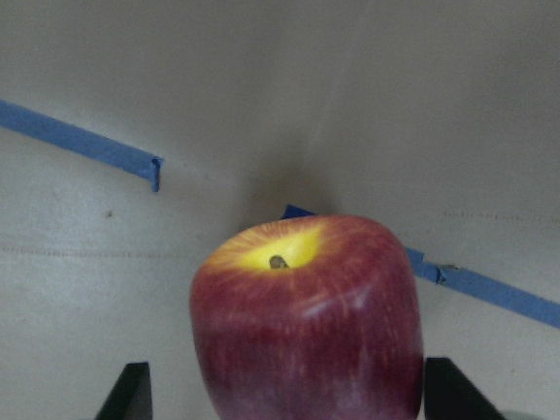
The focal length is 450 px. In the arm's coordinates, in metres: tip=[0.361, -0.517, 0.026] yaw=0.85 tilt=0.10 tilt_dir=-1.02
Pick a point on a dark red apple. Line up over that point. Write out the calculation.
Dark red apple: at (304, 304)
Spot straight below the gripper: (281, 328)
Gap right in the image ~ 0.004 m
Gap up in the image ~ 0.039 m
Image right, in the arm's axes = (cos(yaw), sin(yaw)) = (cos(0.85), sin(0.85)) = (0.660, 0.751)
Image up, in the arm's axes = (-sin(yaw), cos(yaw)) = (-0.751, 0.660)
Move = gap right * image right + gap up * image up = 0.004 * (0.660, 0.751) + 0.039 * (-0.751, 0.660) = (-0.027, 0.029) m
Target = tip + move = (0.361, -0.517) + (-0.027, 0.029) = (0.334, -0.488) m
Distance to move = sqrt((-0.027)**2 + 0.029**2) = 0.040 m
Lined up before moving (within 0.02 m)? 0.040 >= 0.02, so no
